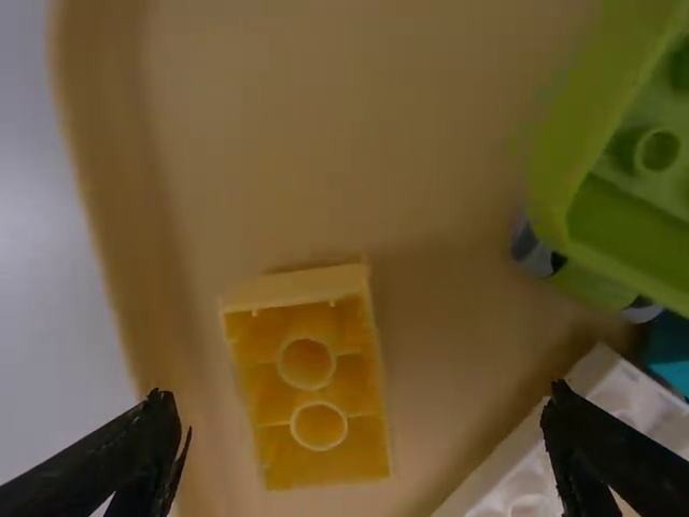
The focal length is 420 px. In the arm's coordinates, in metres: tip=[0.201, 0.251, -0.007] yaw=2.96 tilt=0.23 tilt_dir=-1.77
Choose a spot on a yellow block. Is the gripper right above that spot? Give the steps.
Yellow block: pixel (307, 372)
Going straight down, the gripper lands at: (355, 400)
Gap right in the image: about -0.011 m
Gap up in the image: about 0.007 m
Image right, in the arm's axes = (cos(yaw), sin(yaw)) = (cos(2.96), sin(2.96)) = (-0.984, 0.181)
Image up, in the arm's axes = (-sin(yaw), cos(yaw)) = (-0.181, -0.984)
Move = gap right * image right + gap up * image up = -0.011 * (-0.984, 0.181) + 0.007 * (-0.181, -0.984) = (0.010, -0.009) m
Target = tip + move = (0.201, 0.251) + (0.010, -0.009) = (0.211, 0.242) m
Distance to move = sqrt(0.010^2 + (-0.009)^2) = 0.013 m
Lined up (within 0.02 m)? 0.013 < 0.02, so yes
